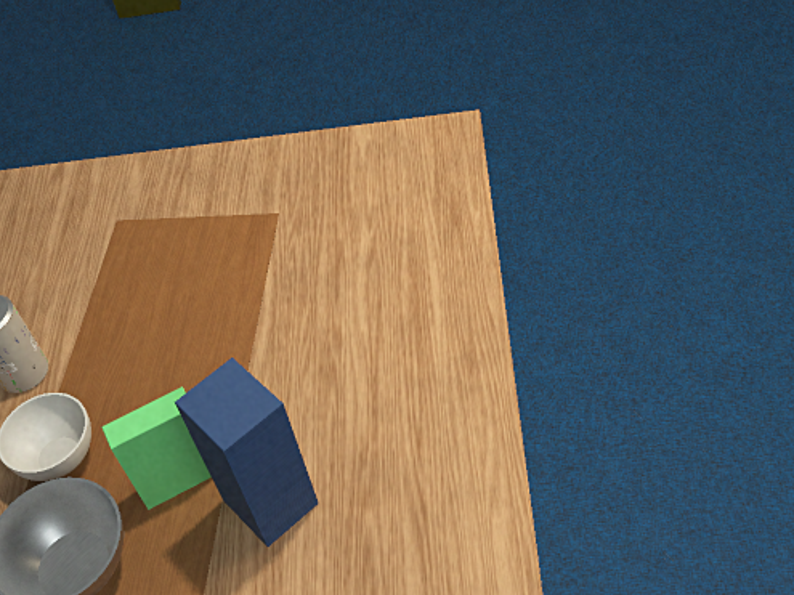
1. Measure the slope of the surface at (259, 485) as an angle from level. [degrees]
90
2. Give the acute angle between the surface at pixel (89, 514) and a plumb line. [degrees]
36
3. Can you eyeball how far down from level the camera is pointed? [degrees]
49
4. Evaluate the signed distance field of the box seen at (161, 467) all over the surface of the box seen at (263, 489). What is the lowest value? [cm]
2.9
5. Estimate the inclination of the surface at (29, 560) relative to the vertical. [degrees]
42
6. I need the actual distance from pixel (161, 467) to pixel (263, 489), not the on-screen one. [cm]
14.0
